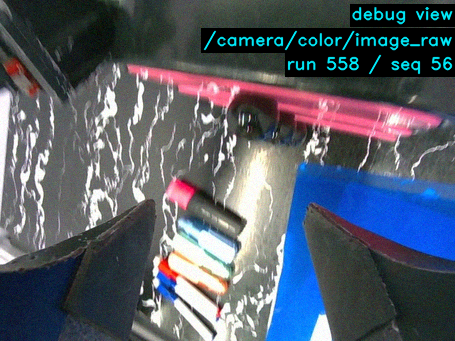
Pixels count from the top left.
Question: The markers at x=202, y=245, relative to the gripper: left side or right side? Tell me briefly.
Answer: Hmm, left.

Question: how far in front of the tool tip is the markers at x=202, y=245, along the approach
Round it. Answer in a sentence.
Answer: The markers at x=202, y=245 are 7 cm ahead.

